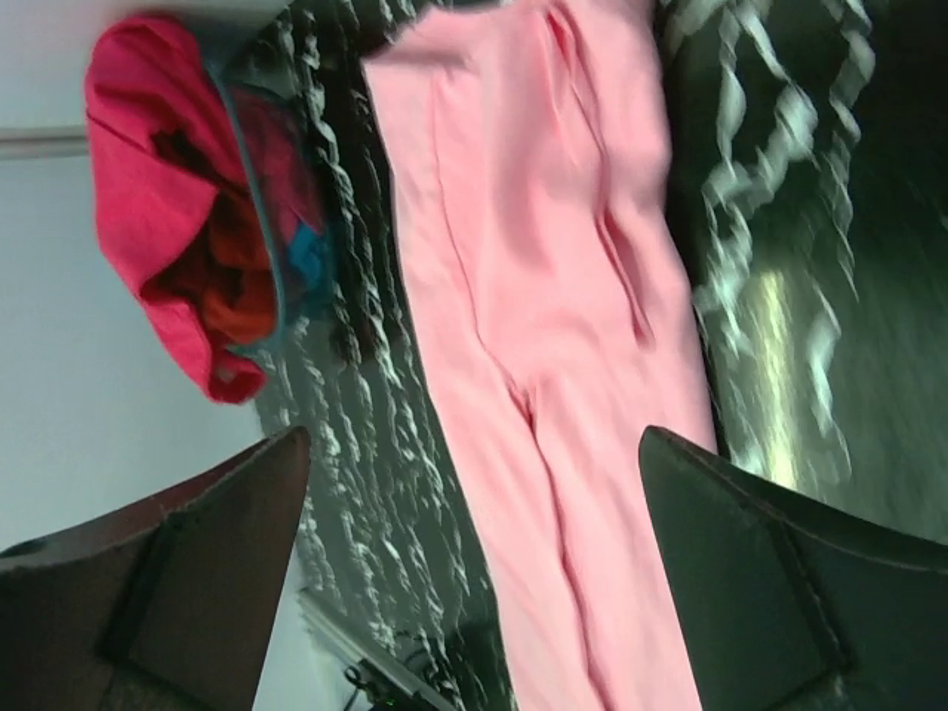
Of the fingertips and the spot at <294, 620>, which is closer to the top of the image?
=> the fingertips
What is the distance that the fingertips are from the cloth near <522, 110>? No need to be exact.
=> 22 cm
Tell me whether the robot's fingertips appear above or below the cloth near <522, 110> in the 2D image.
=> below
